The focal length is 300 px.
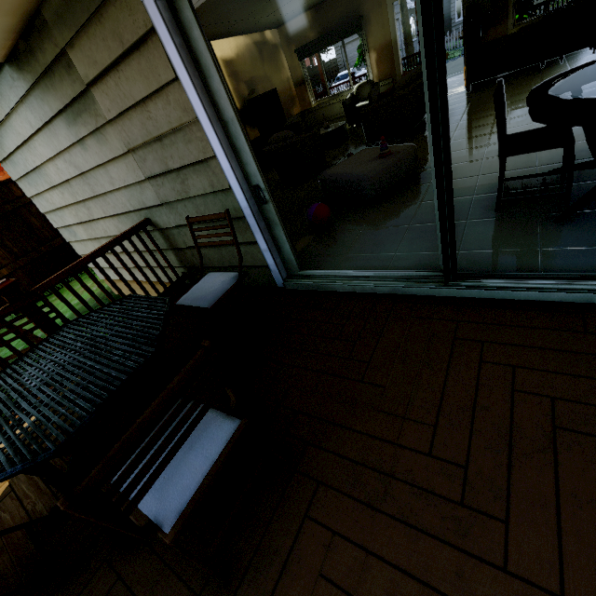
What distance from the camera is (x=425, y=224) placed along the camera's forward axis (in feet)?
9.36

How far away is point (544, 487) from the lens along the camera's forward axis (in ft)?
3.63

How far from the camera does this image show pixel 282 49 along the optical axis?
8633 mm

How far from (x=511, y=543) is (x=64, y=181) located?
16.1 ft

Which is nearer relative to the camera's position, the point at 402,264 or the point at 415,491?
the point at 415,491

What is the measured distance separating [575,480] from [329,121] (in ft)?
33.8

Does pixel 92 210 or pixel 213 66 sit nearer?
pixel 213 66

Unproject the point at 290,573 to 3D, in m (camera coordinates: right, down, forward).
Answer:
(-0.03, 1.08, 1.17)

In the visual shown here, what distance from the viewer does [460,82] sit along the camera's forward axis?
7816 mm

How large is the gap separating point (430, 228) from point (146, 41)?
8.40 ft

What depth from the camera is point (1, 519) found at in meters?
1.86

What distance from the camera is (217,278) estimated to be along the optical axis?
7.48 feet

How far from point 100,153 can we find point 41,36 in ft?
2.78

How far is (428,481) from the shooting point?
1.24 meters

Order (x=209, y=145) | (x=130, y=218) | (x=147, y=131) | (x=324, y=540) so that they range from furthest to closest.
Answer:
(x=130, y=218), (x=147, y=131), (x=209, y=145), (x=324, y=540)

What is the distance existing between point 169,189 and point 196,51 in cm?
116

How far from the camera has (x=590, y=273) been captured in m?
1.69

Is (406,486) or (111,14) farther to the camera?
(111,14)

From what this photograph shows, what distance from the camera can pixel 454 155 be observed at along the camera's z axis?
3957 millimetres

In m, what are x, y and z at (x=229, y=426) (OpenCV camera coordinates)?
(-0.27, 0.51, 1.19)

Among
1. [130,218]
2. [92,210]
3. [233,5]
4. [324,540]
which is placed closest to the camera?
[324,540]

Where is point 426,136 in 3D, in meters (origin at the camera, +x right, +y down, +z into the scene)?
(2.19, -2.77, 5.11)

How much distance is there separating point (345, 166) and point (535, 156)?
80.8 inches
